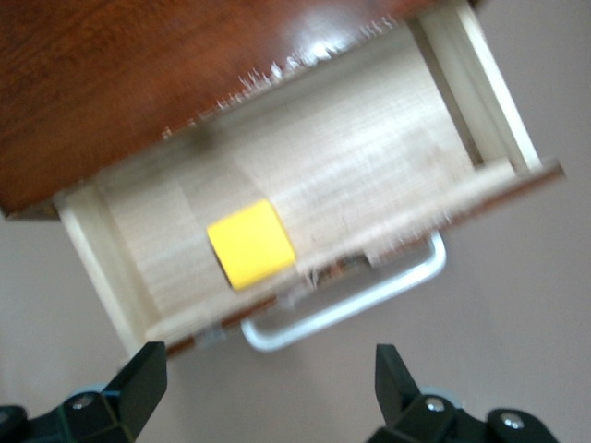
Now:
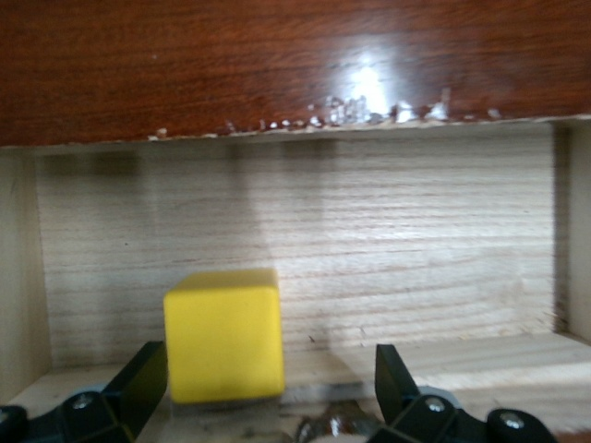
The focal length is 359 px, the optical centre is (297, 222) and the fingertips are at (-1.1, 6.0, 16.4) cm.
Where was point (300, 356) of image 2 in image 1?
[309, 251]
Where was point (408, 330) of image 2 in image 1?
[374, 209]
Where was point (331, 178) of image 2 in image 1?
[282, 132]
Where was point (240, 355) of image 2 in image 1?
[263, 250]
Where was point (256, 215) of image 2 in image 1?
[246, 175]
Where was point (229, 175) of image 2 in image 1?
[219, 157]
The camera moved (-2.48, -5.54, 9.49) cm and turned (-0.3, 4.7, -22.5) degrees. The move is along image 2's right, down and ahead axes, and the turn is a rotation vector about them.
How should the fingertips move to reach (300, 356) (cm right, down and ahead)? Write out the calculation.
In image 1: (309, 251)
Lens distortion: small
With the camera's turn undone = (309, 251) rotated by (0.3, -4.7, 22.5) degrees = (269, 246)
Parallax in y = 246 - 356 = -110 px
Pixels from centre = 246 - 222 = 24 px
Depth = (focal length * move down - pixels from centre * move ahead) / parallax = (359 * (-5.54) - 24 * 9.49) / (-110) = (-1988.86 - 227.76) / (-110) = -2216.62 / (-110) = 20.2 cm
Right of the camera = (x - centre x) * depth / focal length = (300 - 297) * 20.2 / 359 = 0.2 cm
Down from the camera = (y - centre y) * depth / focal length = (356 - 222) * 20.2 / 359 = 7.5 cm
From the fingertips = (right, down, depth) - fingertips = (0.2, 7.5, 20.2) - (-1.1, 6.0, 16.4) = (1.3, 1.5, 3.8) cm
If I closed now, would that point be between the fingertips? no
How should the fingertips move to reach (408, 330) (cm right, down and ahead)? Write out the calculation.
In image 1: (374, 209)
Lens distortion: small
With the camera's turn undone = (374, 209) rotated by (0.3, -4.7, 22.5) degrees = (344, 232)
Parallax in y = 232 - 330 = -98 px
Pixels from centre = 232 - 222 = 10 px
Depth = (focal length * move down - pixels from centre * move ahead) / parallax = (359 * (-5.54) - 10 * 9.49) / (-98) = (-1988.86 - 94.9) / (-98) = -2083.76 / (-98) = 21.3 cm
Right of the camera = (x - centre x) * depth / focal length = (408 - 297) * 21.3 / 359 = 6.6 cm
Down from the camera = (y - centre y) * depth / focal length = (330 - 222) * 21.3 / 359 = 6.4 cm
From the fingertips = (right, down, depth) - fingertips = (6.6, 6.4, 21.3) - (-1.1, 6.0, 16.4) = (7.7, 0.4, 4.9) cm
If I closed now, would that point be between the fingertips? no
